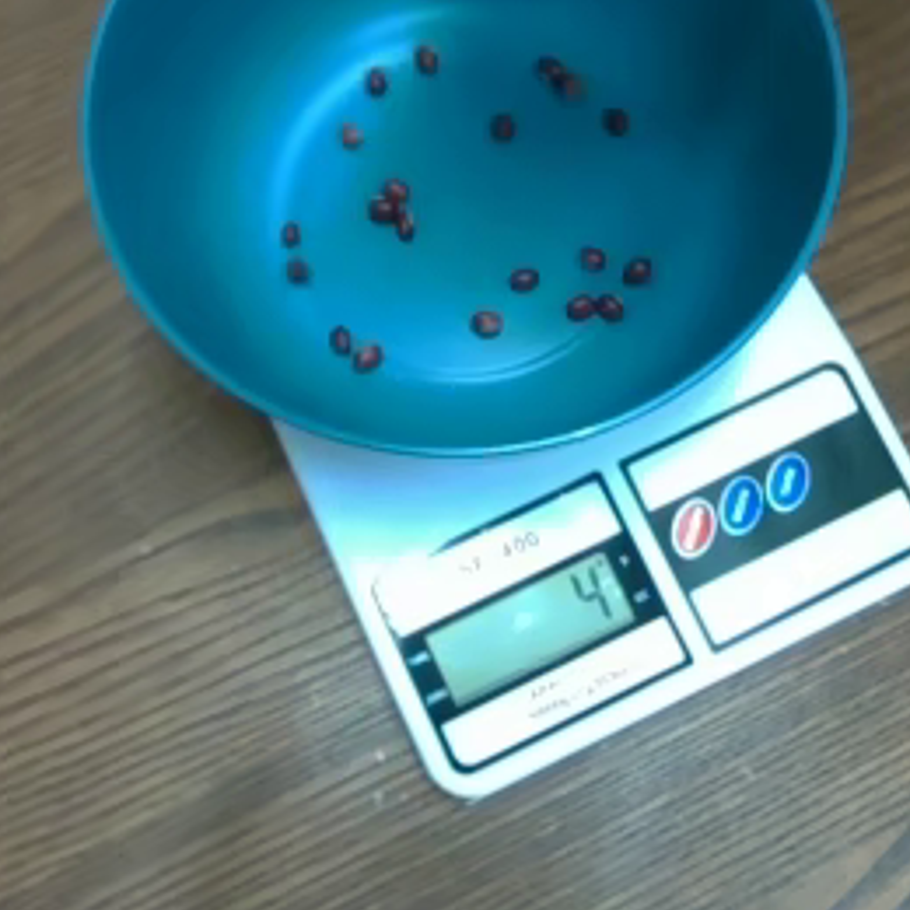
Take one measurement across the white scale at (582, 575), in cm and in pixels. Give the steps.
Actual size ≈ 15.1 cm
Edge pixels: (361, 619), (873, 391)
Size in pixels = √((873 − 361)² + (619 − 391)²) = 560 px
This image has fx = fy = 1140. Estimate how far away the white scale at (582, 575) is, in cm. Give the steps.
Depth = focal length × actual size ÷ size in pixels = 1140 × 15.1 ÷ 560 = 30.7 cm
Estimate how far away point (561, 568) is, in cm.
30.0
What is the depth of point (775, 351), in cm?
31.4
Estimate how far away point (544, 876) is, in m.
0.294
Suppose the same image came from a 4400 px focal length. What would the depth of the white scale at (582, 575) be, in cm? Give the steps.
Depth = focal length × actual size ÷ size in pixels = 4400 × 15.1 ÷ 560 = 118.6 cm
